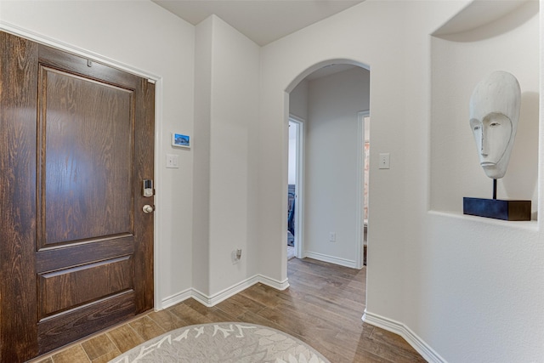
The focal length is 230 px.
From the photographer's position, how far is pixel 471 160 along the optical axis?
4.73ft

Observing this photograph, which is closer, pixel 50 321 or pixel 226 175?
pixel 50 321

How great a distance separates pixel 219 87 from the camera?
2.09 m

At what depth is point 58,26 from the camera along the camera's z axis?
1460 mm

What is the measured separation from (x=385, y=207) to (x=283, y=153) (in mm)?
1050

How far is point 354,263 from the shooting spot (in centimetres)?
292

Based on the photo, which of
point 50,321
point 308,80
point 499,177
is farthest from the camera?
point 308,80

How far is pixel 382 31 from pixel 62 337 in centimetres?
305

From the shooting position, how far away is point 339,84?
3047 millimetres

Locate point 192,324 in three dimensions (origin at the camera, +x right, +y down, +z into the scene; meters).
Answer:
(-0.60, 1.07, 1.76)

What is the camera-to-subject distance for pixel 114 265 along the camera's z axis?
1.71m

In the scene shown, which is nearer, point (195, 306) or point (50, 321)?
point (50, 321)

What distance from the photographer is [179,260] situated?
2.10m

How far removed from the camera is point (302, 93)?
127 inches

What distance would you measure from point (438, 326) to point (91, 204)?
2.34 meters

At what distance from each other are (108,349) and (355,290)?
2.04 m

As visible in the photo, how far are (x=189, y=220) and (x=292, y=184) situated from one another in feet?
9.40

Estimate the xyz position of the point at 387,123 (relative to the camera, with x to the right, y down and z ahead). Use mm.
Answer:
(849, -426, 1723)

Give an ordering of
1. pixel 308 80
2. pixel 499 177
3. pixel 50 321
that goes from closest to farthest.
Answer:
pixel 499 177 → pixel 50 321 → pixel 308 80

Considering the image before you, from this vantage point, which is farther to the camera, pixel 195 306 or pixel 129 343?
pixel 195 306

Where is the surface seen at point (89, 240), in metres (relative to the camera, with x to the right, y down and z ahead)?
(-1.25, 0.40, 1.61)

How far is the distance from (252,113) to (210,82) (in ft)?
1.74

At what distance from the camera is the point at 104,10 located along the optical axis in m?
1.64
